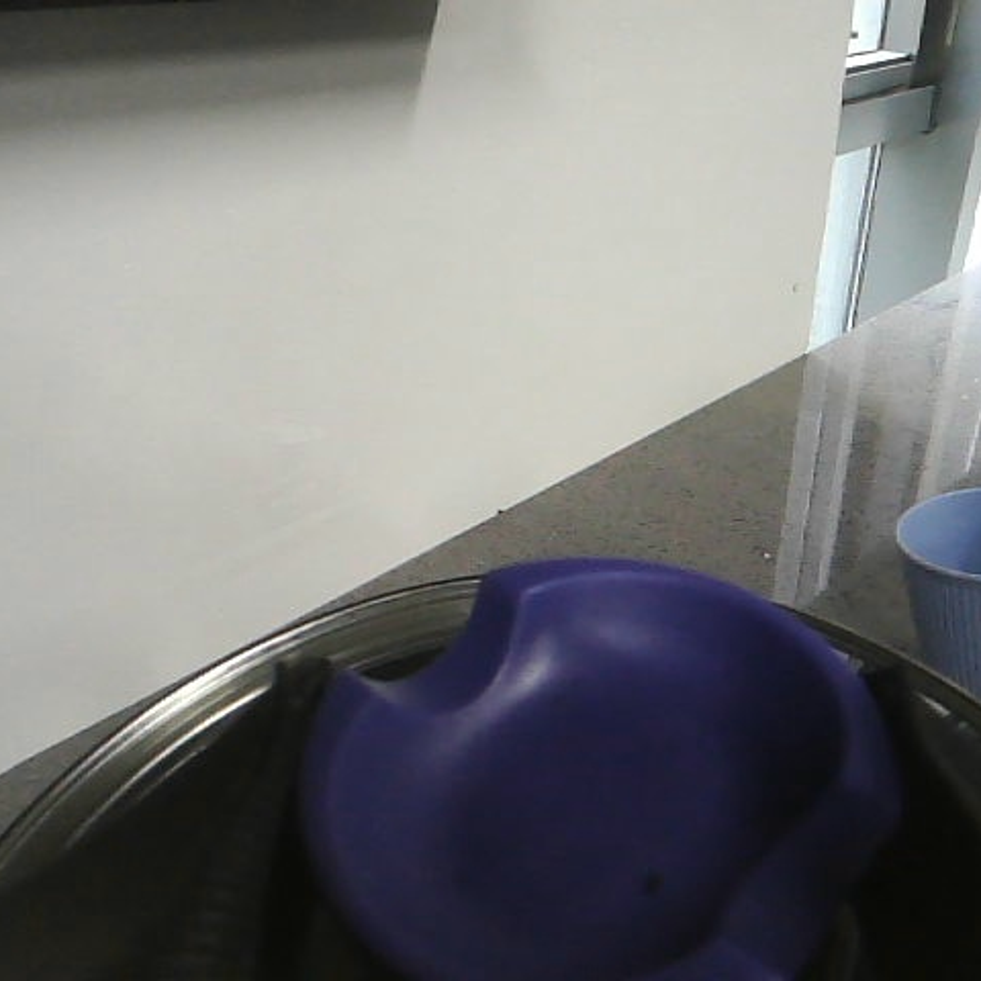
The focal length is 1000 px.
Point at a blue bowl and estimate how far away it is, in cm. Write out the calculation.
Location: (636, 781)
Opposite edges: (303, 770), (894, 770)
Apparent size = 894 − 303 = 591 px
True size ≈ 6.0 cm
Distance from the camera = focal length × true size ÷ apparent size = 1000 × 6.0 ÷ 591 = 10.2 cm
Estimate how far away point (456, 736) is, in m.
0.11
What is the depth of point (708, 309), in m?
0.73
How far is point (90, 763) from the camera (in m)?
0.18
